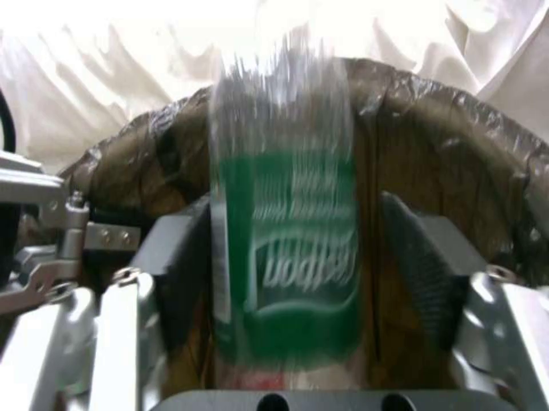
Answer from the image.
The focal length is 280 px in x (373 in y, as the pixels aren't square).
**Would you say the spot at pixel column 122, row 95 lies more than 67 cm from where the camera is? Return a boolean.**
false

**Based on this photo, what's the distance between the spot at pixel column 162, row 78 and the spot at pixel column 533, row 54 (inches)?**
25.3 in

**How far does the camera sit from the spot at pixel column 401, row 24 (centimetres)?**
42.9 cm

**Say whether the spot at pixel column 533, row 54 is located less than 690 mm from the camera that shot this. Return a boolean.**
true

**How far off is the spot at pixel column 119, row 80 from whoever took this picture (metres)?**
0.475 m

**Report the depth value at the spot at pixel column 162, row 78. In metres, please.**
0.467 m

